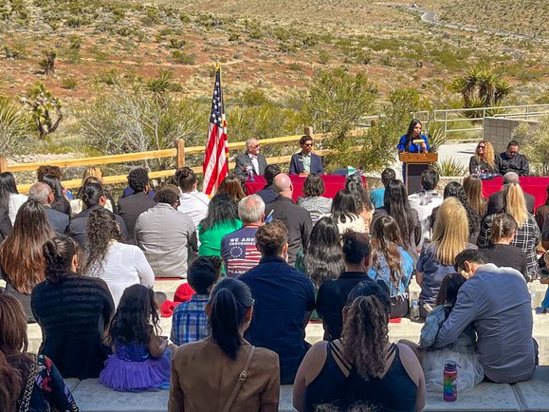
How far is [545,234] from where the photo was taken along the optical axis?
8.37 meters

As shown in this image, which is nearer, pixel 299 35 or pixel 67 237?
pixel 67 237

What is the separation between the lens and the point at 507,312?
16.8 ft

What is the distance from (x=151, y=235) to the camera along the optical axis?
8367 mm

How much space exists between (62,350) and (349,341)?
8.28ft

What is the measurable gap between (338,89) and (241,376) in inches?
671

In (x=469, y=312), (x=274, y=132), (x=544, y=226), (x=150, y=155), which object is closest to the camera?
(x=469, y=312)

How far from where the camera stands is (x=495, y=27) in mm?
74808

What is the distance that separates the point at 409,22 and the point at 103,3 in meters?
29.3

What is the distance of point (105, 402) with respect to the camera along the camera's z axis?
5306mm

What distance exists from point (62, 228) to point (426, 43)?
53.6m

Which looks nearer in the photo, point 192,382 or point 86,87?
point 192,382

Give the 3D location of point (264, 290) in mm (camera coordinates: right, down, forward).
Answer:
(-61, 532, 5326)

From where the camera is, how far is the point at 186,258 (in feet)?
28.1

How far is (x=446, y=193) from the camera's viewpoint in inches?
357

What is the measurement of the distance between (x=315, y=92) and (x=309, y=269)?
14454 millimetres

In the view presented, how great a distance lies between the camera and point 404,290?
22.5 feet

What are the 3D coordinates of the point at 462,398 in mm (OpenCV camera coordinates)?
(1174, 1205, 5118)

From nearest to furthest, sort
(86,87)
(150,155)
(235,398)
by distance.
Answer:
(235,398) < (150,155) < (86,87)

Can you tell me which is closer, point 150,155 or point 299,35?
point 150,155

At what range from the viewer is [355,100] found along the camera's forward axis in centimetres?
2020

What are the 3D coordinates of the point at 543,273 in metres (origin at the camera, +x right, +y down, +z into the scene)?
(2.92, 0.74, 8.78)

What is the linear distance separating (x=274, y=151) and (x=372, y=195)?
462 inches
